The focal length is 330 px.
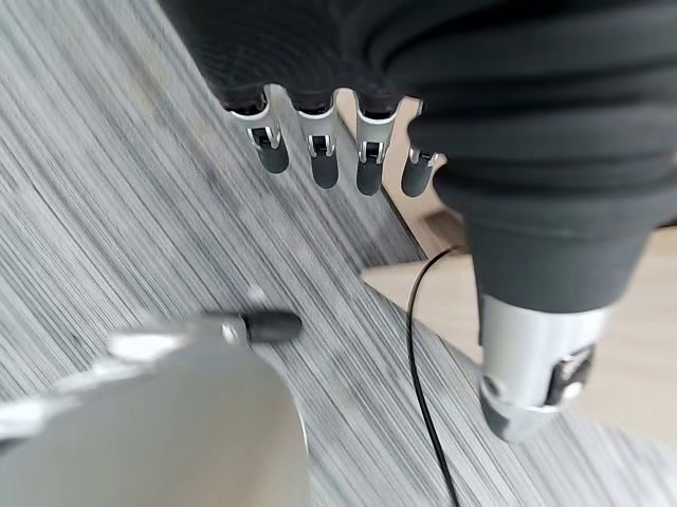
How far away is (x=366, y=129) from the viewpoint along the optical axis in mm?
150

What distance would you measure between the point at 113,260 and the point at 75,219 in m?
0.086

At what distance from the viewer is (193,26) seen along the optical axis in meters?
0.070

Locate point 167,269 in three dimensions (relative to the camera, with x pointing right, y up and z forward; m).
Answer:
(-0.310, 0.003, 0.577)

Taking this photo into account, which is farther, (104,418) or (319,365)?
(319,365)

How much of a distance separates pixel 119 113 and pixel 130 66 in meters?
0.086

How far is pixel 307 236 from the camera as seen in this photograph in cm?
64.7

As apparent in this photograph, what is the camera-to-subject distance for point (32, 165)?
0.525 meters

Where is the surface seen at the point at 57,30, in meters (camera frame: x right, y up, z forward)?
(-0.474, 0.398, 0.537)

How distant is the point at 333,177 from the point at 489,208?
131mm

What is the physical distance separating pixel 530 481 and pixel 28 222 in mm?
1129

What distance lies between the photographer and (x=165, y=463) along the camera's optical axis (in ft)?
0.453

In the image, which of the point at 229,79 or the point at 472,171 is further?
the point at 229,79

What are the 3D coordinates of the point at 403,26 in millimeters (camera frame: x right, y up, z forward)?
(9, 40, 54)

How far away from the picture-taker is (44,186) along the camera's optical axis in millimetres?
530

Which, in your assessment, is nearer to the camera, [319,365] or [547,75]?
[547,75]

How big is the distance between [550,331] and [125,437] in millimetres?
169

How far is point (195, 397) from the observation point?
182 millimetres

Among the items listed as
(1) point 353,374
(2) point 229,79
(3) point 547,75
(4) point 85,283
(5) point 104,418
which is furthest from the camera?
(1) point 353,374

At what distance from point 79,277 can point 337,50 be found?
645 mm

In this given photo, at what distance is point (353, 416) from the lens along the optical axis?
66.3 cm

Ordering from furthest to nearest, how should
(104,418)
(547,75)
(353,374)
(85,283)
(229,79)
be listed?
(353,374), (85,283), (104,418), (229,79), (547,75)

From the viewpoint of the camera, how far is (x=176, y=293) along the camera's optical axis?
1.901ft
